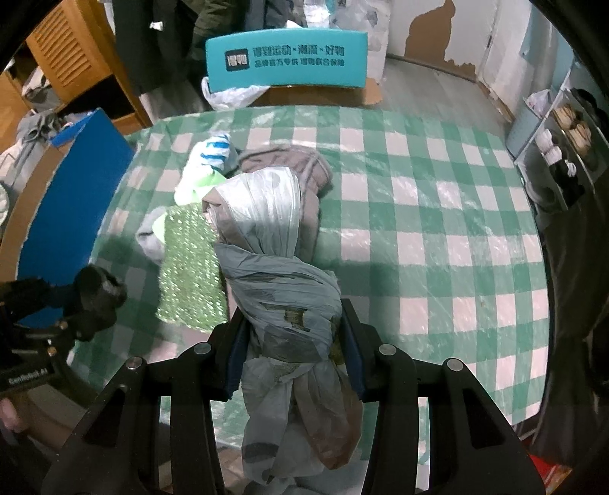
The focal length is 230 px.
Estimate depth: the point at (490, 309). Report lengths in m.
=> That's 0.177 m.
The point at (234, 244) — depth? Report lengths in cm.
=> It's about 9.5 cm away.
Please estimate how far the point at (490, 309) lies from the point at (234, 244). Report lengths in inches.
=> Approximately 10.0 in.
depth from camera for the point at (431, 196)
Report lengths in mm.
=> 236 mm or so.
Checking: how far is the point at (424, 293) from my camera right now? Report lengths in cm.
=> Depth: 20.1 cm.
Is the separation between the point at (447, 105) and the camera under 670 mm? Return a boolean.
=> false
